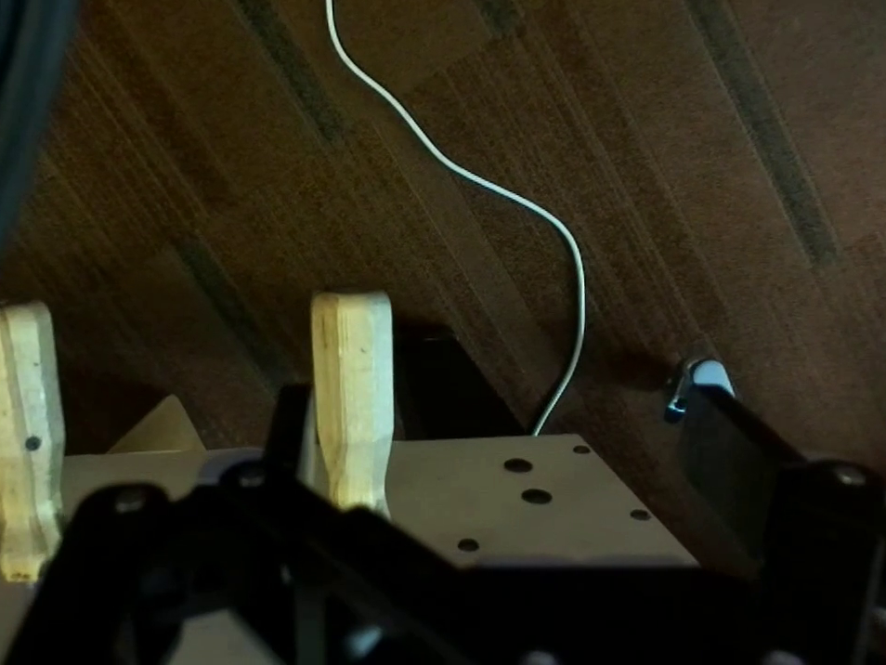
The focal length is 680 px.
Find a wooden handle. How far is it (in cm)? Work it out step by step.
Pixel: (4, 336)
Edges: (1, 308), (33, 581)
Apparent span = sqrt((33 - 1)^2 + (581 - 308)^2) = 275 px
Physical span: about 12.5 cm
Distance from the camera = focal length * physical span / apparent span = 680 * 12.5 / 275 = 30.9 cm
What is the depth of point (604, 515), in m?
0.461
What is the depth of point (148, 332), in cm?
115.8
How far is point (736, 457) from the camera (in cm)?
13.6
